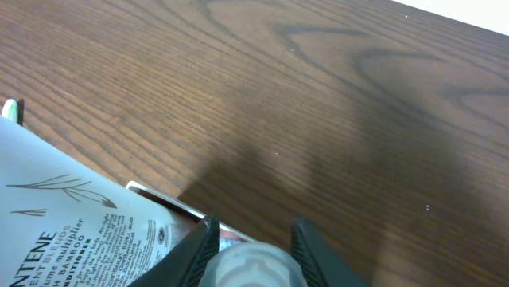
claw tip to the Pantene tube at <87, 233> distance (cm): 5.5
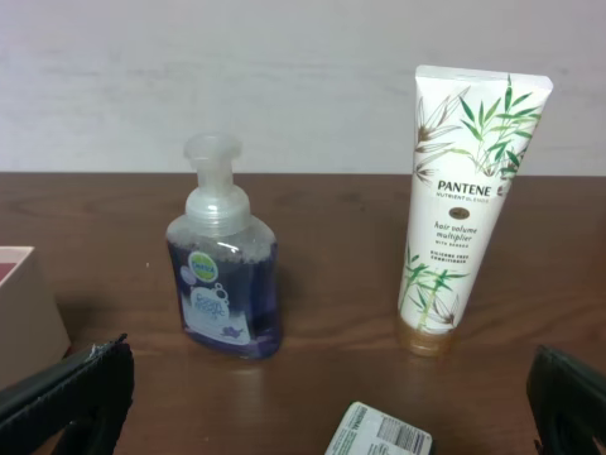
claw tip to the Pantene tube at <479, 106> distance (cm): 18.7
